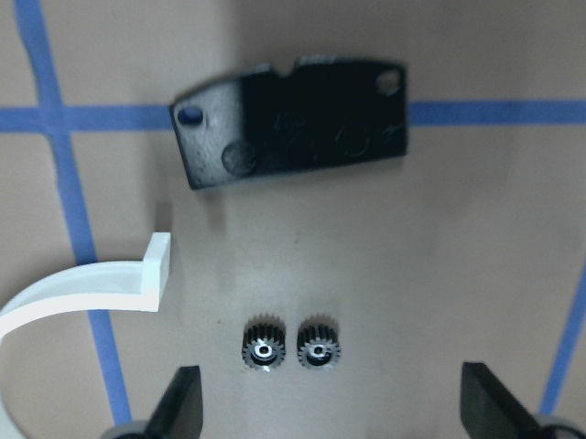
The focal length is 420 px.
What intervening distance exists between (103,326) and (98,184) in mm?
73

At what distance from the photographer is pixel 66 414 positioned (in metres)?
0.23

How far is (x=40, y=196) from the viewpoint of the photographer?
0.18m

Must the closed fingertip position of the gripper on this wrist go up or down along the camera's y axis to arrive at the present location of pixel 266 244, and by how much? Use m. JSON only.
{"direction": "up", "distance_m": 0.047}

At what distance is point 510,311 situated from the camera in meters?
0.22

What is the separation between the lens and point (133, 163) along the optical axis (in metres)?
0.17

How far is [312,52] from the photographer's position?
0.16 meters

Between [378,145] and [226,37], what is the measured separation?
0.231ft

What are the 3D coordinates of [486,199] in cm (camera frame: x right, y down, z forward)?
(8.6, -1.0, 19.1)

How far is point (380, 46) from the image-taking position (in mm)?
161

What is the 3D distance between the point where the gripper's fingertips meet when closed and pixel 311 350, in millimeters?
52

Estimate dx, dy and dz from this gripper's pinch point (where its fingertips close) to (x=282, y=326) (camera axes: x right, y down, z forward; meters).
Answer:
(-0.019, -0.005, 0.052)

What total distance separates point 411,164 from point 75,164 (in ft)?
0.46

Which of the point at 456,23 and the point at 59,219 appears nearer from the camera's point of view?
the point at 456,23

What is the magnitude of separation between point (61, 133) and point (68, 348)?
0.11 m

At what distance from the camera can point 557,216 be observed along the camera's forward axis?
0.20m

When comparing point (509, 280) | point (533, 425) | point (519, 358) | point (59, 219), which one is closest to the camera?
point (533, 425)

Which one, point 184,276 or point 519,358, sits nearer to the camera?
point 184,276

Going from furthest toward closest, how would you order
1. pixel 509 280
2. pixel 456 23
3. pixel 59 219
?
pixel 509 280, pixel 59 219, pixel 456 23

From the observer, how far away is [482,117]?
0.18 metres

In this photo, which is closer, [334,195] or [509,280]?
[334,195]

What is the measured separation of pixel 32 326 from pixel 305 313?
13.1 cm

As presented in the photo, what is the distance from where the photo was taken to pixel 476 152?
0.18 metres

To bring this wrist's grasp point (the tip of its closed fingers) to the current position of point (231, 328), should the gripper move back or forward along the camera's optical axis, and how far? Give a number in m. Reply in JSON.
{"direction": "forward", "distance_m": 0.051}

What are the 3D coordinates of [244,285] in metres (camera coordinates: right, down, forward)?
(-0.024, 0.031, 0.201)

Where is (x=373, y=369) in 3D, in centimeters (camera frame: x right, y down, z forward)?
(4.2, 8.0, 22.8)

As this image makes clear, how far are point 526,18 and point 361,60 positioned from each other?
0.219ft
